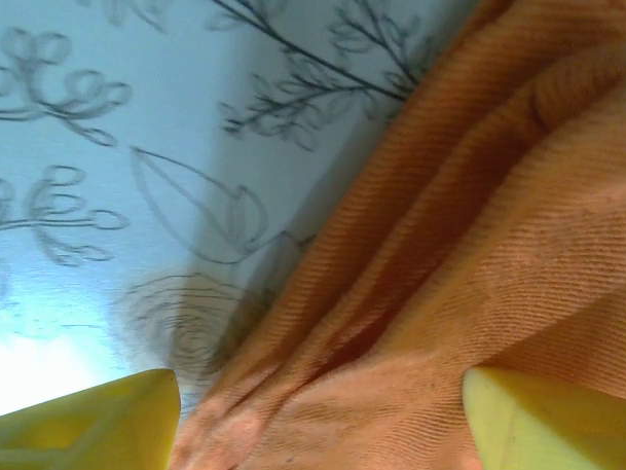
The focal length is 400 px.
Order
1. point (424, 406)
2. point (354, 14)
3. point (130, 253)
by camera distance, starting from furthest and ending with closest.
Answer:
1. point (424, 406)
2. point (130, 253)
3. point (354, 14)

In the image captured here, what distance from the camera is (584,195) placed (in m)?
0.063

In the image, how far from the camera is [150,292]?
3.13 inches

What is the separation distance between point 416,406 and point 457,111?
7.1cm

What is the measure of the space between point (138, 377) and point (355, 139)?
68 millimetres

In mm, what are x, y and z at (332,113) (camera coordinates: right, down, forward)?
(3, -18, 60)

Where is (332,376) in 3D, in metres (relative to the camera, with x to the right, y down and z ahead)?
(0.004, 0.030, 0.086)

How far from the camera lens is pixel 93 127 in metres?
0.061

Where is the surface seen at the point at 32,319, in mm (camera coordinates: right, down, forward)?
(-59, 18, 84)

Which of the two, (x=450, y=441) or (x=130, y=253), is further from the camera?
(x=450, y=441)

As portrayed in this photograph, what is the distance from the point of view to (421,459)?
108mm

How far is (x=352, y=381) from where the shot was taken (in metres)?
0.087

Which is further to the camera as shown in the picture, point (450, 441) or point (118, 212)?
point (450, 441)

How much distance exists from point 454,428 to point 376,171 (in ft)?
0.242

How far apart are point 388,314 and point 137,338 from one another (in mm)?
54

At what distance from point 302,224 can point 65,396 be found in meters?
0.058

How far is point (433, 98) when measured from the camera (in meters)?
0.058

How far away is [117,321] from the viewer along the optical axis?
0.275 feet

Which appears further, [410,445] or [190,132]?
[410,445]

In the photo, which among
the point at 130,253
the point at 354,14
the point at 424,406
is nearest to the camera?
the point at 354,14

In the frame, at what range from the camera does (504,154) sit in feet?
0.211

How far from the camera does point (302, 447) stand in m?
0.104

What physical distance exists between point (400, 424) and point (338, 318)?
4.4 cm
